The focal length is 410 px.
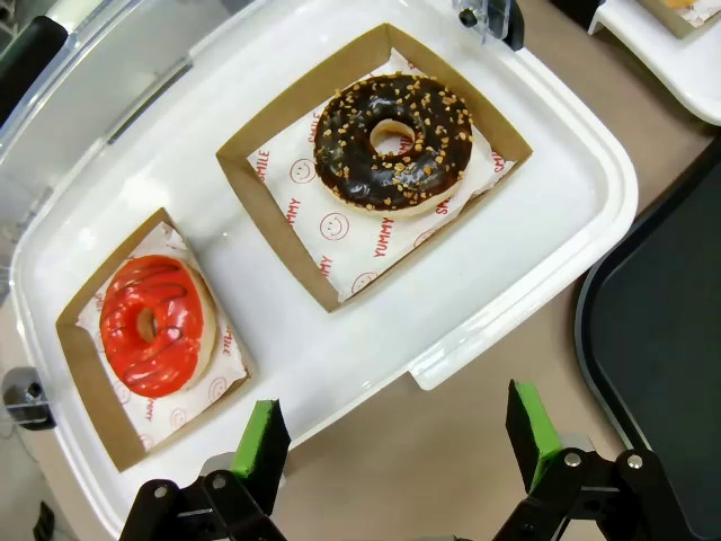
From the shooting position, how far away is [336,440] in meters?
0.238

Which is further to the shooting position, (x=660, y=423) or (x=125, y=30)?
(x=125, y=30)

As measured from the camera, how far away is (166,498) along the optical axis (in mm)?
85

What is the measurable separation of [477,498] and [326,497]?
3.73 inches

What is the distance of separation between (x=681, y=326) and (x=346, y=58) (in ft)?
0.902

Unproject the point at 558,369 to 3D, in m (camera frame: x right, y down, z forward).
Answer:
(0.116, 0.054, 0.216)

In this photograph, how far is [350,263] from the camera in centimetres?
24.3

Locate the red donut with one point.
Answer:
[152,325]

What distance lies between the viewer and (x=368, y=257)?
0.241 meters

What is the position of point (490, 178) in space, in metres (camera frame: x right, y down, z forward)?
(0.076, -0.057, 0.227)

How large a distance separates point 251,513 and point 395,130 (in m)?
0.213

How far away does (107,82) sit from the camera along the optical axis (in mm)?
253

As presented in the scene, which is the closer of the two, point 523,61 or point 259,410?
point 259,410

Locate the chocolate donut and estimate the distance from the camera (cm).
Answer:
(391, 142), 23.7 cm

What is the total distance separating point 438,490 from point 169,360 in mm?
182

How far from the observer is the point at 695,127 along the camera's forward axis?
209 millimetres

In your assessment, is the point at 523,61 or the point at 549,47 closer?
the point at 523,61

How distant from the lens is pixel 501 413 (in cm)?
22.0

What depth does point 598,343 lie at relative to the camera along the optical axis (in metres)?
0.212
